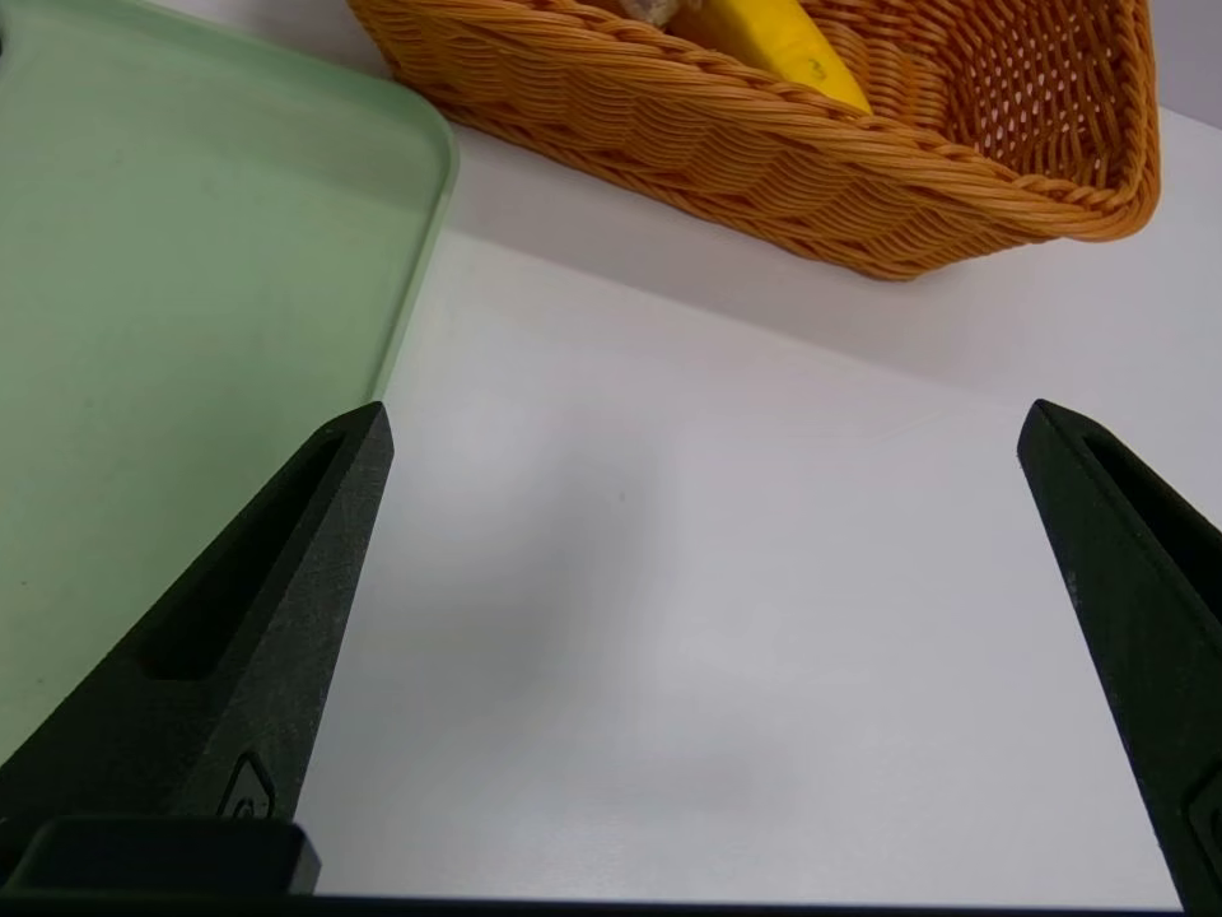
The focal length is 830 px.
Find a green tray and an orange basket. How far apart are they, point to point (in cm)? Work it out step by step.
Green tray: pixel (119, 271), depth ≈ 25.4 cm
Orange basket: pixel (984, 59), depth ≈ 35.6 cm
Gap across the image ≈ 33.3 cm
Depth gap = 35.6 - 25.4 = 10.2 cm
Straight-line distance = sqrt(gap across the image^2 + depth gap^2) = sqrt(33.3^2 + 10.2^2) = 34.8 cm
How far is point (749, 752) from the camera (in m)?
0.248
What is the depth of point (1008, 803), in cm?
26.3
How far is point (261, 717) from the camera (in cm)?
7.4
